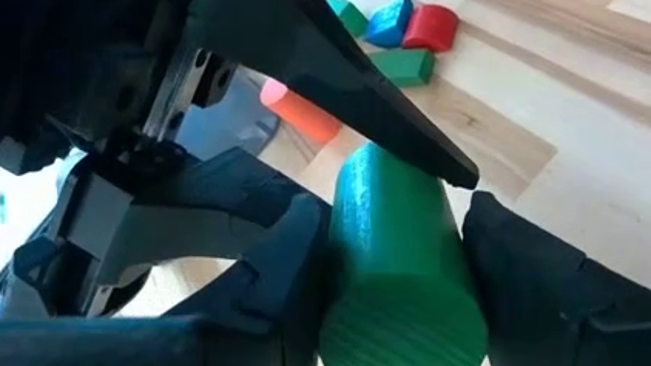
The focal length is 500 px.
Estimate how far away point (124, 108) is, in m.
0.13
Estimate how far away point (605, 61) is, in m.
0.28
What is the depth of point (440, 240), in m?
0.09
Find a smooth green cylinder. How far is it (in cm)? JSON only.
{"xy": [404, 331], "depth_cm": 8.2}
